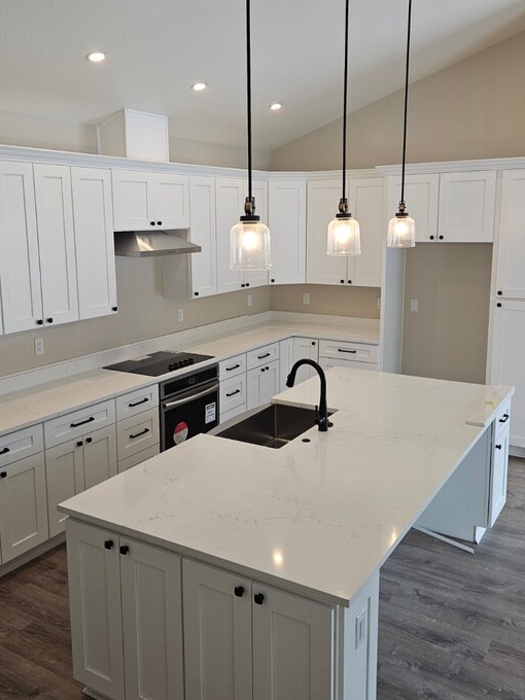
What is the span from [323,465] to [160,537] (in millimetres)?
929

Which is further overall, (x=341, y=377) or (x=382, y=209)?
(x=382, y=209)

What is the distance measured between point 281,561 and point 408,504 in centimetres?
65

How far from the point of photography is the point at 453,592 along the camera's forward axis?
360 centimetres

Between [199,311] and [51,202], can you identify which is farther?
[199,311]

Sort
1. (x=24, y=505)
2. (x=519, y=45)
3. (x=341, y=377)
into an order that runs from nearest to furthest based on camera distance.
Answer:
(x=24, y=505)
(x=341, y=377)
(x=519, y=45)

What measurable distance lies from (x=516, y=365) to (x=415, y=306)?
1.17 meters

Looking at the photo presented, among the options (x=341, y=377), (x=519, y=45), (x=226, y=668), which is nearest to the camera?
(x=226, y=668)

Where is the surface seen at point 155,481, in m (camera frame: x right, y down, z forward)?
(-0.46, 0.56, 2.70)

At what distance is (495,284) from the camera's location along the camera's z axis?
5.29 metres

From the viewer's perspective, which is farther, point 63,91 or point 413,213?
point 413,213

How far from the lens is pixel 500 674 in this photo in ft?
9.73

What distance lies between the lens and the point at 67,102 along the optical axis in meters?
4.09

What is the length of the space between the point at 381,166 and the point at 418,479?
3.66 meters

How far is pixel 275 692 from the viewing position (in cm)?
213

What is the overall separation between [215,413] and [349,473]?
2.52m

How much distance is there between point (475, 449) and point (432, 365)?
234cm

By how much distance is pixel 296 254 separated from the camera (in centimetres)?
626

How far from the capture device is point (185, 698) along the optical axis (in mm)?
2350

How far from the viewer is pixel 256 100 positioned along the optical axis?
5.16 meters

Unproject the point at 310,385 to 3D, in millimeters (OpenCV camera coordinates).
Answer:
(310, 230, 4153)

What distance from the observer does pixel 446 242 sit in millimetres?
5617

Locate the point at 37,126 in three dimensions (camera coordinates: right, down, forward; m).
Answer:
(-1.50, -1.49, 4.11)
